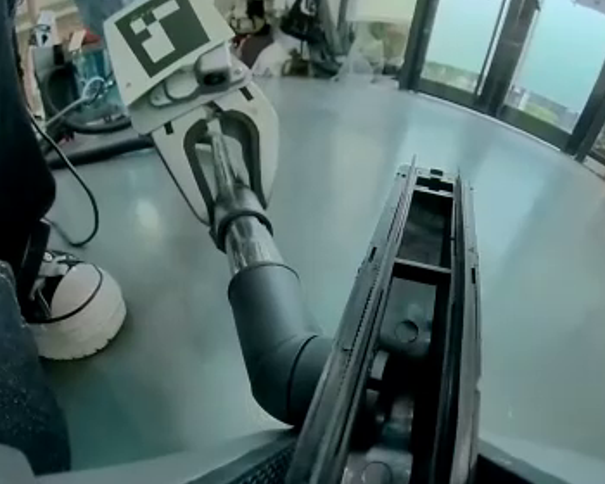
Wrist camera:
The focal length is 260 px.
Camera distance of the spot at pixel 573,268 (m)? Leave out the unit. 0.294
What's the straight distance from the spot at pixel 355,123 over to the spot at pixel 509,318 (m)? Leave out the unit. 0.833
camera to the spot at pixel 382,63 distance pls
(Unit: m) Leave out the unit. 2.261
